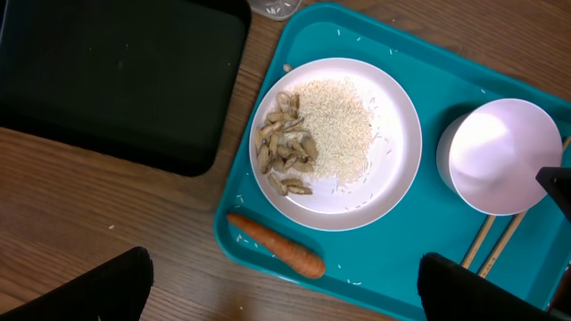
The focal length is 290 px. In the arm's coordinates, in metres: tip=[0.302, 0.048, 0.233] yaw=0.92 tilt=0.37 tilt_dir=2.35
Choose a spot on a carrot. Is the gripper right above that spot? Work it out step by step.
Carrot: pixel (302, 259)
Where the gripper would land: (274, 172)
Error right in the picture ≈ 0.031 m
Error up in the picture ≈ -0.095 m
Picture right, in the arm's axes = (cos(yaw), sin(yaw)) = (cos(0.92), sin(0.92)) = (0.606, 0.796)
Picture up, in the arm's axes = (-sin(yaw), cos(yaw)) = (-0.796, 0.606)
Move = error right × picture right + error up × picture up = 0.031 × (0.606, 0.796) + (-0.095) × (-0.796, 0.606) = (0.094, -0.033) m
Target = tip + move = (0.302, 0.048) + (0.094, -0.033) = (0.396, 0.015) m
Distance to move = √(0.094² + (-0.033)²) = 0.100 m
Lined up (within 0.02 m)? 0.100 ≥ 0.02, so no
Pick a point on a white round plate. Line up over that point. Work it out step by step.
White round plate: pixel (342, 208)
Where the gripper would land: (274, 172)
Error right in the picture ≈ 0.079 m
Error up in the picture ≈ -0.042 m
Picture right, in the arm's axes = (cos(yaw), sin(yaw)) = (cos(0.92), sin(0.92)) = (0.606, 0.796)
Picture up, in the arm's axes = (-sin(yaw), cos(yaw)) = (-0.796, 0.606)
Move = error right × picture right + error up × picture up = 0.079 × (0.606, 0.796) + (-0.042) × (-0.796, 0.606) = (0.081, 0.037) m
Target = tip + move = (0.302, 0.048) + (0.081, 0.037) = (0.383, 0.085) m
Distance to move = √(0.081² + 0.037²) = 0.089 m
Lined up before the move (within 0.02 m)? 0.089 ≥ 0.02, so no
